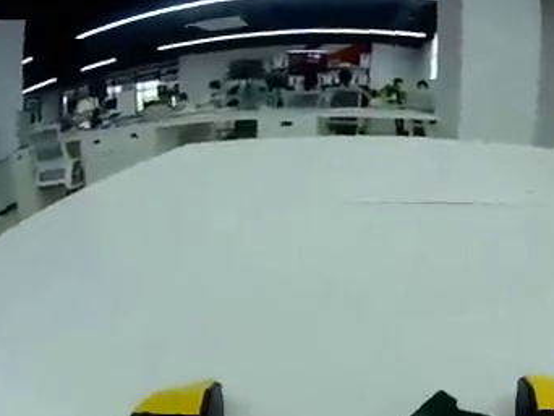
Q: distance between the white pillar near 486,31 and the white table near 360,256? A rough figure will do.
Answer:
~2.77 m
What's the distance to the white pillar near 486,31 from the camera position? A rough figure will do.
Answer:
~2.05 m
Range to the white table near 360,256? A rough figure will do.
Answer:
~0.22 m
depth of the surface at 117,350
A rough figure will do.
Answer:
~0.15 m
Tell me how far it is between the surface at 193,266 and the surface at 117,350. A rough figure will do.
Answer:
~0.09 m
